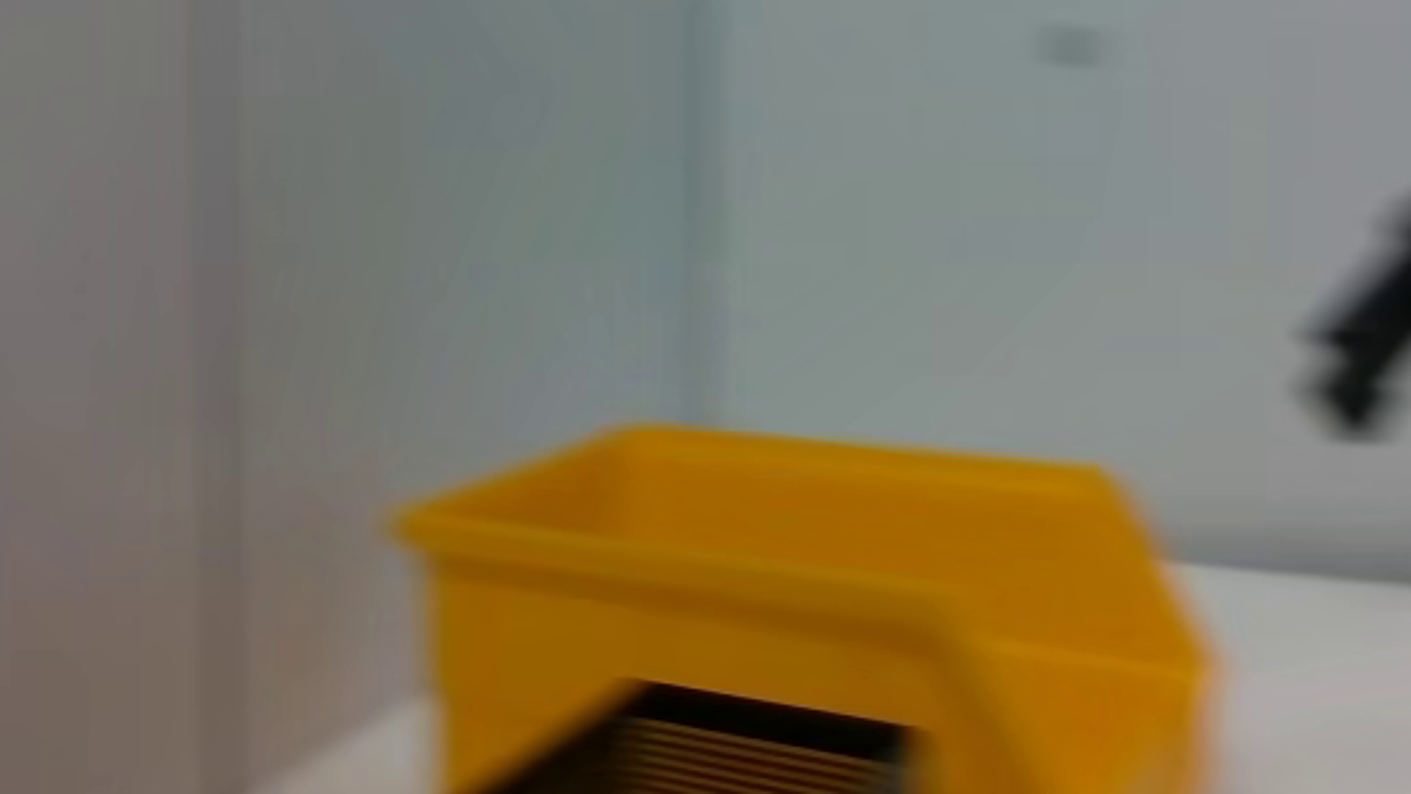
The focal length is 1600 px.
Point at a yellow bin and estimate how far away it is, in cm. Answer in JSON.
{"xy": [1023, 640], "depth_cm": 52.2}
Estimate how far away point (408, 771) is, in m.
0.587
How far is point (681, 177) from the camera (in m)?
0.897
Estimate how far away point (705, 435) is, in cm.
58.3
